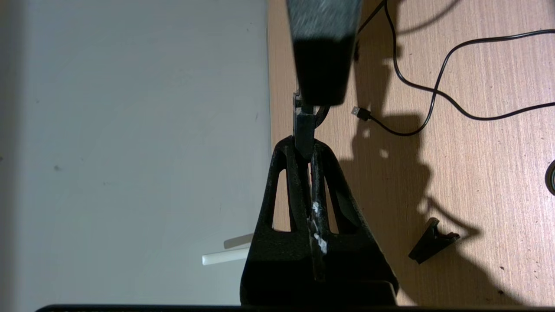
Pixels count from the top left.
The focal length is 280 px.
**Question:** Estimate the camera's range to the surface at (536, 79). Reply in plain English.
**Answer:** Somewhere near 0.30 metres.

**Question:** Along the optical axis, what's the offset from the surface at (17, 141) to the surface at (255, 114)? Reply in plain English.
**Answer:** by 0.27 metres

**Question:** Tell me if the surface at (497, 205) is nearer to the camera than 0.21 metres. (yes/no)
**Answer:** No.

**Question:** Not the pixel distance, the real one: how far is the surface at (452, 143) from the surface at (536, 79)? Reply in plain English.
**Answer:** Approximately 0.10 metres.

**Question:** What's the camera's distance to the surface at (452, 143)? Reply in plain English.
**Answer:** It's about 0.36 metres away.

